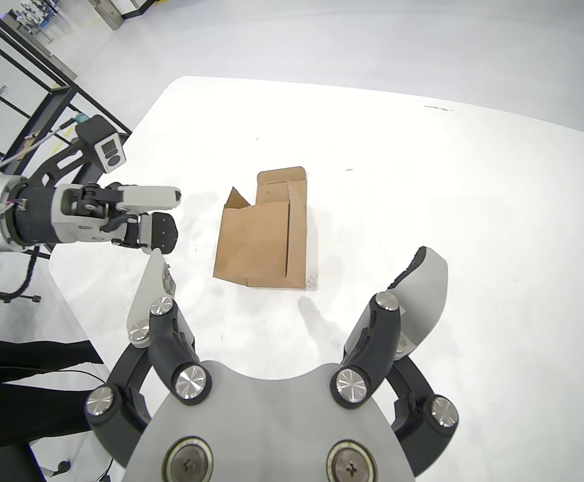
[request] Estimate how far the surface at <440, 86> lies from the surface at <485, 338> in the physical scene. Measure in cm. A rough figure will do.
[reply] Close to 131 centimetres.
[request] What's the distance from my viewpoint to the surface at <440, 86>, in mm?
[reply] It's roughly 1007 millimetres from the lens.
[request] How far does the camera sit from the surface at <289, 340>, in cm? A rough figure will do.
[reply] The camera is 26 centimetres from the surface at <289, 340>.
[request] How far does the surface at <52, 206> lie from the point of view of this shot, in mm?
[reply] The camera is 185 millimetres from the surface at <52, 206>.
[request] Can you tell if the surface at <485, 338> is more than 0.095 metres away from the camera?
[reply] Yes.
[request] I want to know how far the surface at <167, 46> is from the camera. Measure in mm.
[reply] 2151 millimetres from the camera.
